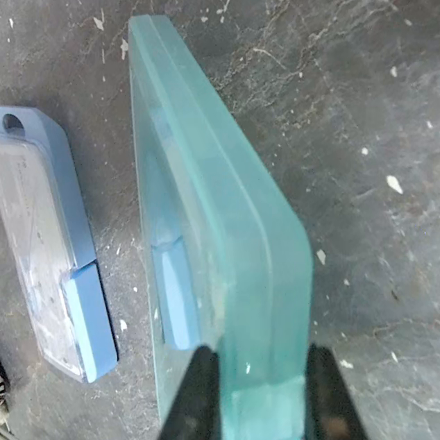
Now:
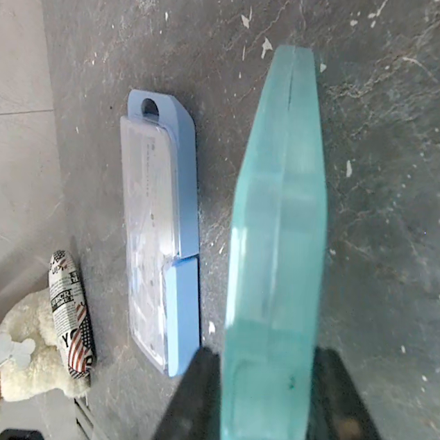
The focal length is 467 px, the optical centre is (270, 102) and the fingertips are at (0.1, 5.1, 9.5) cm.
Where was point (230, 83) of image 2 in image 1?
[95, 87]
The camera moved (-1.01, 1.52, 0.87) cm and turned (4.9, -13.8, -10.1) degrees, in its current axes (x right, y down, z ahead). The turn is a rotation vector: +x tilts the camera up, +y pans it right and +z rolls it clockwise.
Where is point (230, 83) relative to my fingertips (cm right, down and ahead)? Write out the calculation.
Match in image 1: (95, 87)
Lens distortion: small
With the camera's turn undone = (95, 87) rotated by (-4.9, 13.8, 10.1) degrees = (216, 108)
Shift in y = 108 - 83 = 25 px
Pixels from centre = 108 - 102 = 6 px
Depth = (focal length × move down - pixels from centre × move ahead) / shift = (467 × 1.52 - 6 × 0.87) / 25 = (709.84 - 5.22) / 25 = 704.62 / 25 = 28.2 cm
Right of the camera = (x - centre x) × depth / focal length = (230 - 270) × 28.2 / 467 = -2.4 cm
Down from the camera = (y - centre y) × depth / focal length = (83 - 102) × 28.2 / 467 = -1.1 cm
From the fingertips = (right, down, depth) - fingertips = (-2.4, -1.1, 28.2) - (0.1, 5.1, 9.5) = (-2.5, -6.2, 18.7) cm
Between the fingers? no
